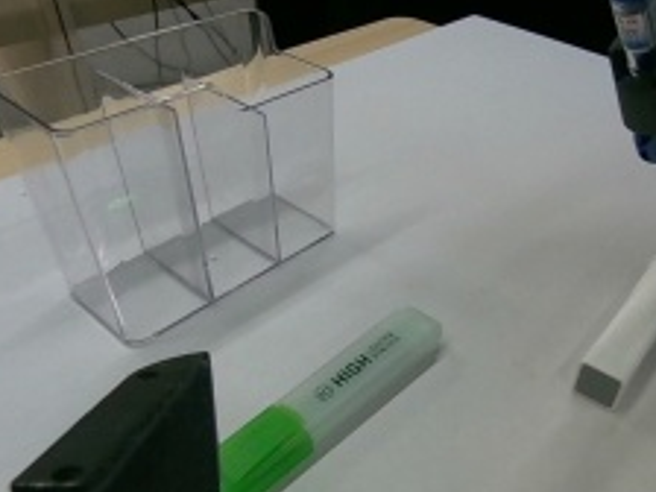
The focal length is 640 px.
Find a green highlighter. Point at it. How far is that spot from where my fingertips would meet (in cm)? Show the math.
Where the fingertips would meet: pixel (455, 385), depth ~ 11.4 cm
Green highlighter: pixel (303, 423), depth ~ 23.6 cm
Forward = object depth - fingertip depth = 23.6 - 11.4 = 12.2 cm
Right of the fingertips ~ -4.6 cm
Down from the fingertips ~ 2.2 cm
Straight-line distance = sqrt(forward**2 + right**2 + down**2) = sqrt(12.2**2 + (-4.6)**2 + 2.2**2) = 13.2 cm
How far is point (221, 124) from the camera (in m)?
0.252
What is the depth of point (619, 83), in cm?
20.2
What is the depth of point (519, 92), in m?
0.493
